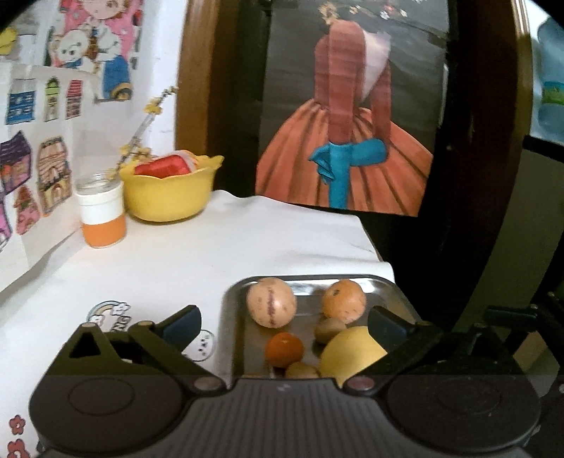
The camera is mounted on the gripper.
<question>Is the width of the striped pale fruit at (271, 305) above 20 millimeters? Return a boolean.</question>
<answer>True</answer>
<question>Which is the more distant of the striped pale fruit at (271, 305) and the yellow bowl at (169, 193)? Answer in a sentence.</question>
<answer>Comparing the striped pale fruit at (271, 305) with the yellow bowl at (169, 193), the object at greater depth is the yellow bowl.</answer>
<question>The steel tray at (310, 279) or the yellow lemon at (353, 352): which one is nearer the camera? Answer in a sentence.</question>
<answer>Between the steel tray at (310, 279) and the yellow lemon at (353, 352), the one more in the foreground is the yellow lemon.</answer>
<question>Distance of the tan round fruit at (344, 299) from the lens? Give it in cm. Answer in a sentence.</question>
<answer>In camera coordinates, the tan round fruit at (344, 299) has a depth of 24.7 centimeters.</answer>
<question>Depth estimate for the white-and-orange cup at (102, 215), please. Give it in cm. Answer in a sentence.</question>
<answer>The z-distance from the camera to the white-and-orange cup at (102, 215) is 31.9 centimeters.</answer>
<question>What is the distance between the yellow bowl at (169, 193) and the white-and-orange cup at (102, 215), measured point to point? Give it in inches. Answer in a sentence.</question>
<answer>As the crow flies, the yellow bowl at (169, 193) to the white-and-orange cup at (102, 215) is 4.6 inches.</answer>
